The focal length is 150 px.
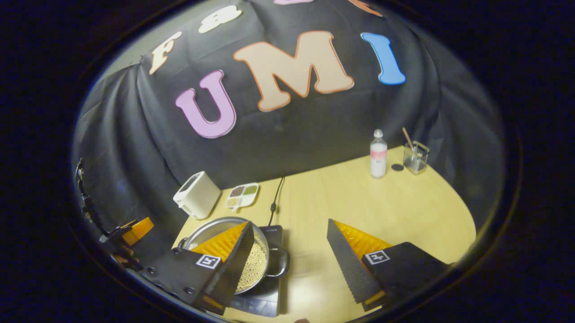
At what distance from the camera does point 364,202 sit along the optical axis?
40.8 cm

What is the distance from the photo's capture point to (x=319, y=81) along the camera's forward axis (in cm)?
41.7

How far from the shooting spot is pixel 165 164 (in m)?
0.579

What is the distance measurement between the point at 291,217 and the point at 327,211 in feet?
0.402

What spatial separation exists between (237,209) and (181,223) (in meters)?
0.619

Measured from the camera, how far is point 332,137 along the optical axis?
0.556 m

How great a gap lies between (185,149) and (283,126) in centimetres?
47.9

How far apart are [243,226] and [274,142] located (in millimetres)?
476

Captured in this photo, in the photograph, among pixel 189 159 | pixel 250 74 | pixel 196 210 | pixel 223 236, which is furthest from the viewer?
pixel 189 159

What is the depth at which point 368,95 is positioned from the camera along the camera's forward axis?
43.7 cm

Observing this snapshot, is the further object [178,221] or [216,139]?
[178,221]

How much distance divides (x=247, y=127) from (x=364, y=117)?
470mm

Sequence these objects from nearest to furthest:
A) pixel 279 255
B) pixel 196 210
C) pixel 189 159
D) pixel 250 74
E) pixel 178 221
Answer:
pixel 279 255 < pixel 250 74 < pixel 196 210 < pixel 189 159 < pixel 178 221

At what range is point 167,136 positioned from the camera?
0.506 meters

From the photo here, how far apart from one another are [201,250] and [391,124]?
740 millimetres

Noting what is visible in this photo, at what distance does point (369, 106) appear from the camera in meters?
0.464

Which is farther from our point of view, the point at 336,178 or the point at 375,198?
the point at 336,178

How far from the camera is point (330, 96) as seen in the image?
45.3 cm

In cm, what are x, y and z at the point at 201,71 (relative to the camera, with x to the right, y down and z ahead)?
(-33.5, -41.5, 37.0)

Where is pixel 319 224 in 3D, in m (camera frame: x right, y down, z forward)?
(0.096, 0.204, 0.399)

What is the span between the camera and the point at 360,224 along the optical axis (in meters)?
0.344

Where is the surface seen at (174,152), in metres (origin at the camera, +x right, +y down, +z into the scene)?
(-0.567, -0.073, 0.553)

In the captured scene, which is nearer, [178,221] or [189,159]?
[189,159]
